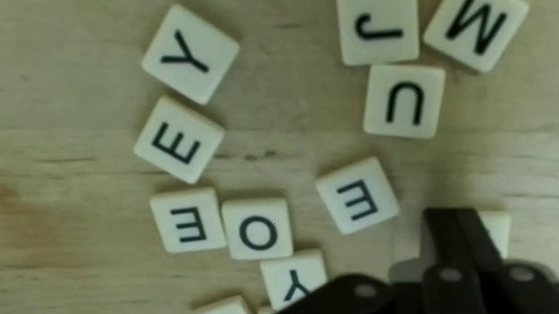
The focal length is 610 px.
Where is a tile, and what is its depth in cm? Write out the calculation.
Position in the image: (482, 12)
Edges: (441, 3), (508, 41)
Size in the image = √((508 - 441)² + (41 - 3)²) = 77 px
Real size ≈ 1.9 cm
Distance = focal length · real size / size in the image = 610 · 1.9 / 77 = 15.1 cm
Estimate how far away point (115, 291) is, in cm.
19.1
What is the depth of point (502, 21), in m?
0.143
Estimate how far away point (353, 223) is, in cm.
17.2
